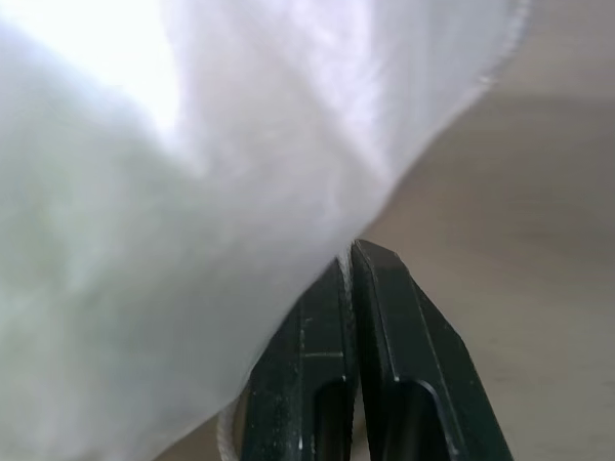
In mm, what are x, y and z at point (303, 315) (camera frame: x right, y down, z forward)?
(-1, 14, 69)

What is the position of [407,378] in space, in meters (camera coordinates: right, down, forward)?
(0.015, 0.022, 0.059)

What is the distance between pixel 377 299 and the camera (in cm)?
7.0

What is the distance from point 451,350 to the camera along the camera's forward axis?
0.062 meters

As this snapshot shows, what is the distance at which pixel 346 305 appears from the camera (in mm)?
71

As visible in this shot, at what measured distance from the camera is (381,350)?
6.3 centimetres

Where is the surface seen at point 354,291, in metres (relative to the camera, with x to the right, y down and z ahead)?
(0.009, 0.012, 0.081)

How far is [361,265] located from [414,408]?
28 millimetres

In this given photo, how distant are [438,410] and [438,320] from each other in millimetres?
15

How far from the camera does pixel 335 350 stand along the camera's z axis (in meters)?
0.063

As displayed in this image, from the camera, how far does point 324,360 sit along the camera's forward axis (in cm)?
6.2

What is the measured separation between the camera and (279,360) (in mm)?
63

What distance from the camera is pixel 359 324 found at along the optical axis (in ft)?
0.244

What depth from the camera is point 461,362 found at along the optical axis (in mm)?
61
